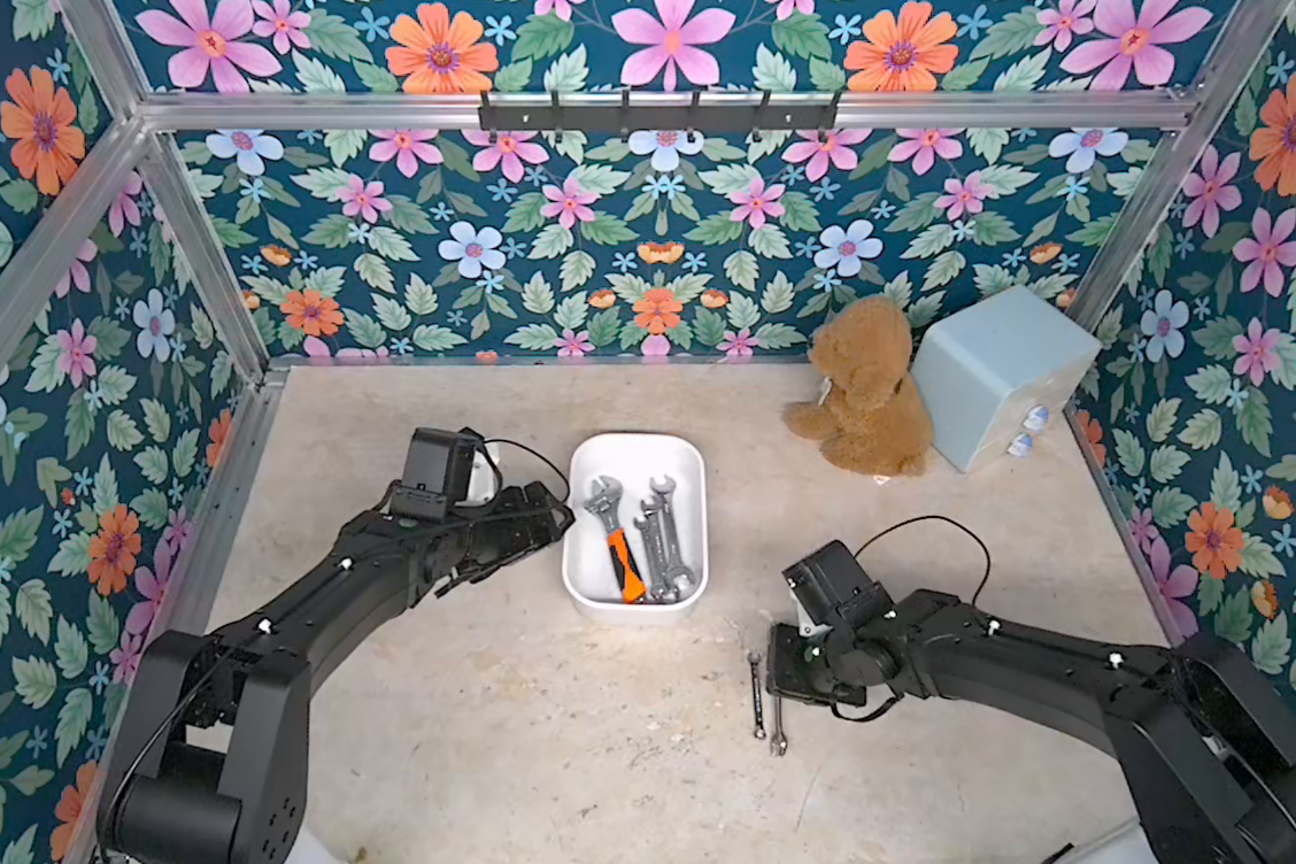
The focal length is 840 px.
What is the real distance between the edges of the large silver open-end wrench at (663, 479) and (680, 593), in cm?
15.7
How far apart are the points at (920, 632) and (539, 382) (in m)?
0.701
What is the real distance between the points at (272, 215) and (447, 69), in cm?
31.8
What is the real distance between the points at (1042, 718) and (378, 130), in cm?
89.1
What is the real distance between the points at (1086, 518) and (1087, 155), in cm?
44.7
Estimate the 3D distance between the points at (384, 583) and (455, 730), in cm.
34.7
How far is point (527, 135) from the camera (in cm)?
100.0
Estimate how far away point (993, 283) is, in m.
1.168
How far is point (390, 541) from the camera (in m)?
0.653
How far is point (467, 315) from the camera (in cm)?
120.8
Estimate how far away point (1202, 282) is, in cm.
97.7
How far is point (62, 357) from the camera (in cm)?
86.5
